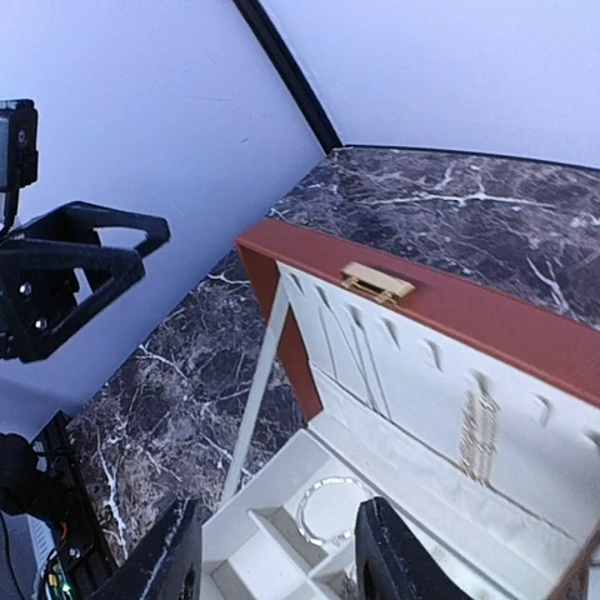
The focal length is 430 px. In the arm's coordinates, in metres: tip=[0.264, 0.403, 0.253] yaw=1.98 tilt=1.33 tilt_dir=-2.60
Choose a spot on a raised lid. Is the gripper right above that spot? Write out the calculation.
Raised lid: pixel (489, 338)
Where the gripper would land: below the picture
Offset right in the picture ~ 0.063 m
Offset up in the picture ~ 0.049 m
Picture right, in the arm's axes = (cos(yaw), sin(yaw)) = (cos(1.98), sin(1.98)) = (-0.398, 0.917)
Picture up, in the arm's axes = (-sin(yaw), cos(yaw)) = (-0.917, -0.398)
Move = offset right * picture right + offset up * picture up = 0.063 * (-0.398, 0.917) + 0.049 * (-0.917, -0.398) = (-0.070, 0.038) m
New position = tip + move = (0.264, 0.403) + (-0.070, 0.038) = (0.194, 0.441) m
Length of the move = sqrt((-0.070)**2 + 0.038**2) = 0.080 m
Lined up (within 0.02 m)? 0.080 >= 0.02, so no
